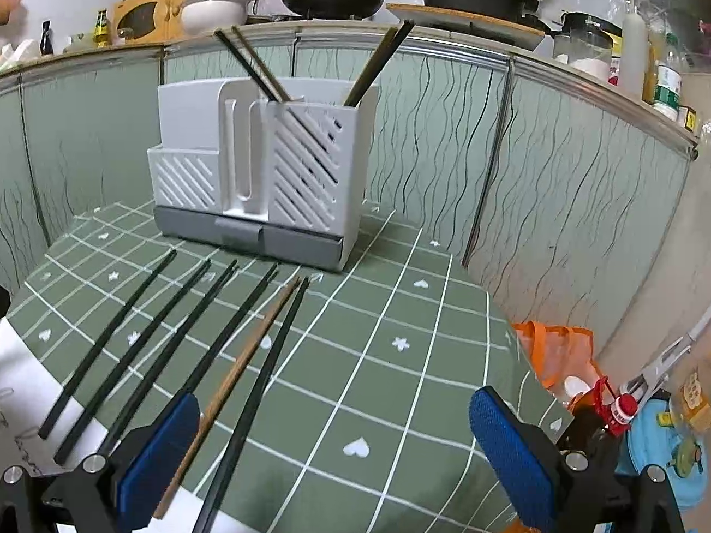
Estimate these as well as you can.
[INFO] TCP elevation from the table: 3.1 inches
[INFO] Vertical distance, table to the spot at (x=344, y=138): 5.3 inches
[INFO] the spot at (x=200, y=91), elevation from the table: 6.8 inches
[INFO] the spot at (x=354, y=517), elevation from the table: 0.0 inches
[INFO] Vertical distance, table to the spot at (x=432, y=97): 6.8 inches
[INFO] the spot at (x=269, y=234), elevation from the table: 1.3 inches
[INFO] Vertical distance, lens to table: 7.4 inches
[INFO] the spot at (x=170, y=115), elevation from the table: 5.8 inches
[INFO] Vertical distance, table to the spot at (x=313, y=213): 2.3 inches
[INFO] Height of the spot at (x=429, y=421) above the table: 0.0 inches
